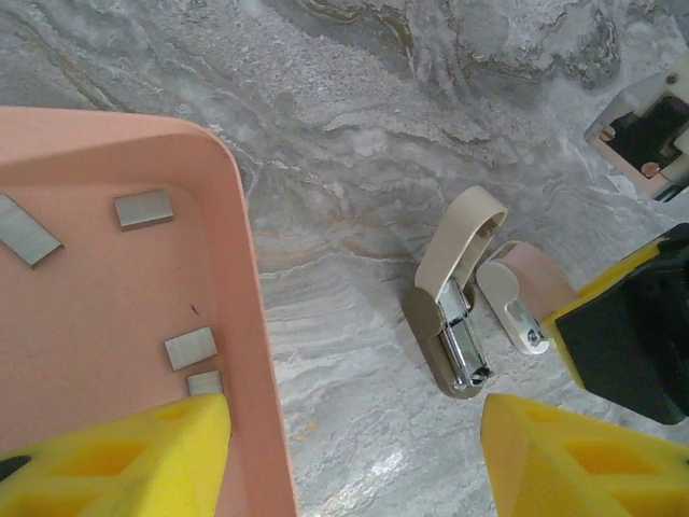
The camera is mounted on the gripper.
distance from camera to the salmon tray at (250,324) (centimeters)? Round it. about 15 centimeters
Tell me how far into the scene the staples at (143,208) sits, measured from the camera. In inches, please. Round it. about 7 inches
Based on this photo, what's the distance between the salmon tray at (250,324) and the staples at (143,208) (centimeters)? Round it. about 7 centimeters
